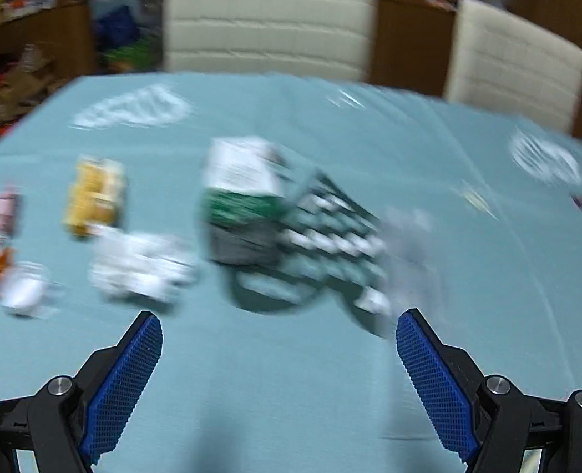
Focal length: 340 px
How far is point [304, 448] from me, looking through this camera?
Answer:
Approx. 14.4 cm
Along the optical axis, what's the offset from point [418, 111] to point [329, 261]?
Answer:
Approx. -21.5 cm
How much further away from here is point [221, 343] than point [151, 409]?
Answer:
Approx. 3.3 cm
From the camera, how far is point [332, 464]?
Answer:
Approx. 13.8 cm
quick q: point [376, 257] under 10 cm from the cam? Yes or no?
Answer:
No
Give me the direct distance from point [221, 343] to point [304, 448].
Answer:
Approx. 7.4 cm
